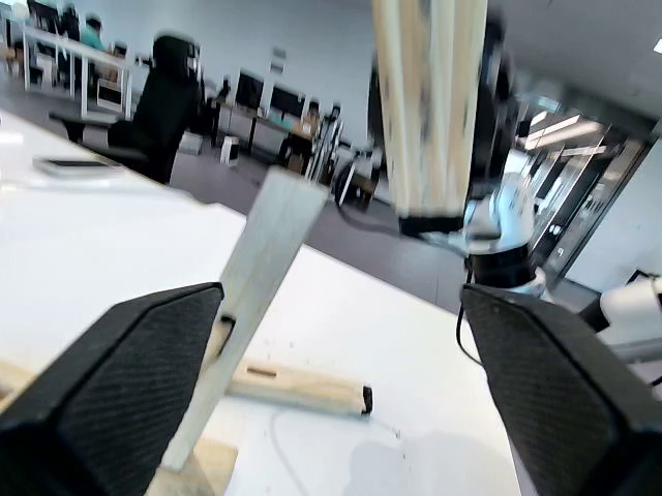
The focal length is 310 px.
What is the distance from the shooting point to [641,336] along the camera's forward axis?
28.4cm

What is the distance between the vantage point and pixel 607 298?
313mm

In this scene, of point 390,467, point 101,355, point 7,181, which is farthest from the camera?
point 7,181

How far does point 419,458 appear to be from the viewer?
1.086ft

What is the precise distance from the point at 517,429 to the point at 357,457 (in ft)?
0.920

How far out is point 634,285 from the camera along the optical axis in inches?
11.67

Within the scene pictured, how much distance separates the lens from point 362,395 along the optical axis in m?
0.366

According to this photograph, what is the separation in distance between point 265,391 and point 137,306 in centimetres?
28.9

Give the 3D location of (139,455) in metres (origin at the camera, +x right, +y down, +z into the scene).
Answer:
(-0.037, 0.035, 0.059)

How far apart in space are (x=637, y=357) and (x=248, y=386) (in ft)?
1.237

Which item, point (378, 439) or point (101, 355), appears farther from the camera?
point (378, 439)

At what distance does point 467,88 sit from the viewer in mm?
139

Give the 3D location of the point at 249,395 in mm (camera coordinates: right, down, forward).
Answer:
(-91, 129, 324)

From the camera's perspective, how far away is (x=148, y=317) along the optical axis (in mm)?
64

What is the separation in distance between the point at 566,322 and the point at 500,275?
278mm

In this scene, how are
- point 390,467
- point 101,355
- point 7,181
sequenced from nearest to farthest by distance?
point 101,355 → point 390,467 → point 7,181

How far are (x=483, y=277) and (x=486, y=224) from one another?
59 millimetres

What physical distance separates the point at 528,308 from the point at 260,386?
12.10 inches

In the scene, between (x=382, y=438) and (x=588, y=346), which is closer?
(x=588, y=346)

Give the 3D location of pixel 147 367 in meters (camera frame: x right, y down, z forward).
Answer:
(-0.038, 0.019, 0.062)

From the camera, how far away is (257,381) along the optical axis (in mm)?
327

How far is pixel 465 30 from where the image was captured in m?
0.127

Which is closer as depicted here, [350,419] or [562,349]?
[562,349]
